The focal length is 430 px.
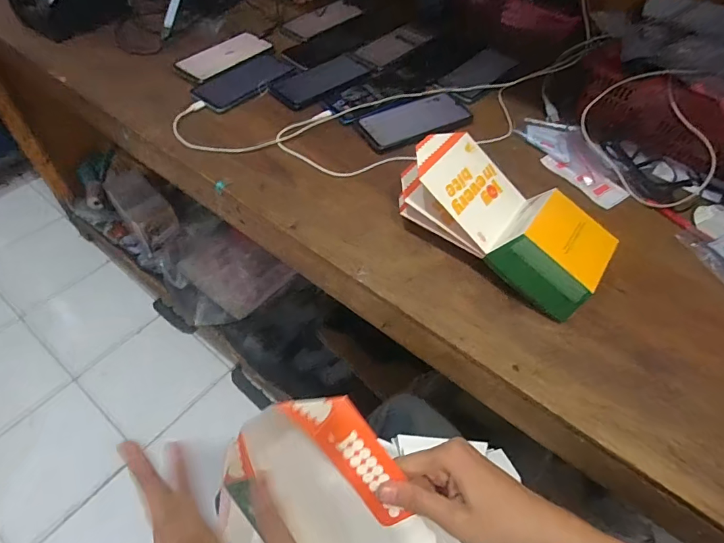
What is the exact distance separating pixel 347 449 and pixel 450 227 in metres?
0.264

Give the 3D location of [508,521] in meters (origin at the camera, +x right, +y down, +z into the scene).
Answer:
(0.095, 0.163, 0.283)

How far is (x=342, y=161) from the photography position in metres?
0.599

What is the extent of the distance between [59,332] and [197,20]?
3.399ft

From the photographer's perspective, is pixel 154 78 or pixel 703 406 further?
pixel 154 78

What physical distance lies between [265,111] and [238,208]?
0.181 m

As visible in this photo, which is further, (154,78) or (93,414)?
(93,414)

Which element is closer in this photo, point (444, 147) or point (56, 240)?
point (444, 147)

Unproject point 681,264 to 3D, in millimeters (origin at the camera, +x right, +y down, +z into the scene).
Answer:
(389, -9, 532)

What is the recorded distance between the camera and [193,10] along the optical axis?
2.551 feet

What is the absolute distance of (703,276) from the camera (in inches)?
20.33

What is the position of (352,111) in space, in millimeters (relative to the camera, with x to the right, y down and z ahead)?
(-15, -238, 644)

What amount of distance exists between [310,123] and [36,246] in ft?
4.741

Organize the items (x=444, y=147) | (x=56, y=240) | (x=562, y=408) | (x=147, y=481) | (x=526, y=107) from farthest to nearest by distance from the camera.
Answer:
(x=56, y=240) > (x=526, y=107) > (x=444, y=147) > (x=562, y=408) > (x=147, y=481)

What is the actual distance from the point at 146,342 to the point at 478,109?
1.172m

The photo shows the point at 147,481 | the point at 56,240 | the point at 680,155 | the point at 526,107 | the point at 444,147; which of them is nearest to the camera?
the point at 147,481

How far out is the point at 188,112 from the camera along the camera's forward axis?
63.0 centimetres

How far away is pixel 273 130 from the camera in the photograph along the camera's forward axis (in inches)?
24.43

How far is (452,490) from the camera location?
0.294m

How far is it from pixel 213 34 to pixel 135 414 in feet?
3.337

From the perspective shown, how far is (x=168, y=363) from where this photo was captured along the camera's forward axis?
132.1 cm

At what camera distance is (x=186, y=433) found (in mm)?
1133

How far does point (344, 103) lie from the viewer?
65.4 cm
